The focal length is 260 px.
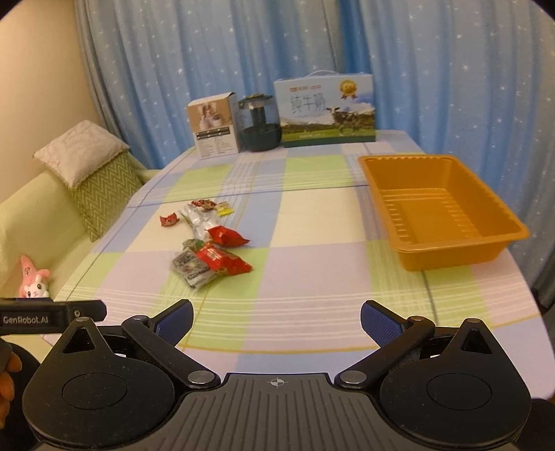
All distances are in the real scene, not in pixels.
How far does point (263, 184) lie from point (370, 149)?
313 millimetres

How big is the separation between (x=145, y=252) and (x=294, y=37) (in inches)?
35.56

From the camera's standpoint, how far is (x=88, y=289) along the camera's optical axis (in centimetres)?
37.8

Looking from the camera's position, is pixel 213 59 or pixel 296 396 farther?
pixel 213 59

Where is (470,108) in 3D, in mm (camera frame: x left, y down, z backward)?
(-654, -444, -605)

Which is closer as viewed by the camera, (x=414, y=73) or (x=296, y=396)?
(x=296, y=396)

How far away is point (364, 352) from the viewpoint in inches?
9.42

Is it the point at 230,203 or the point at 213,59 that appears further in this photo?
the point at 213,59

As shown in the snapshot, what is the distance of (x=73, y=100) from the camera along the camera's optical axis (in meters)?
1.083

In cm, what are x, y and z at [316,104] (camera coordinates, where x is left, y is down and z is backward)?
(-11.1, -37.1, -63.8)

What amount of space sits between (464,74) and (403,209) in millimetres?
642

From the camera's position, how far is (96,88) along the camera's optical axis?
44.50 inches

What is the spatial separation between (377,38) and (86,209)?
1459 mm

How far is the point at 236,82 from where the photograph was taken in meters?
0.919

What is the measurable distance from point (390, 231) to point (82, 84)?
6.236ft

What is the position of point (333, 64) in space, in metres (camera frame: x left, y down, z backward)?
(-0.186, -0.568, -0.687)

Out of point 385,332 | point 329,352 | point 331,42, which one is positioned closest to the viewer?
point 385,332

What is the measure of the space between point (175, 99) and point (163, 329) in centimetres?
127.8

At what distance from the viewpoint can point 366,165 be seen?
42.1cm

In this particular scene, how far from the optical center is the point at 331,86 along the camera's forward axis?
60.0 cm

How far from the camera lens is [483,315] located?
0.747 feet

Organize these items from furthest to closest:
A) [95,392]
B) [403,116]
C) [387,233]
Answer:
[403,116] → [387,233] → [95,392]

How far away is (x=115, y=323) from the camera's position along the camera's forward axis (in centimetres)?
31.1
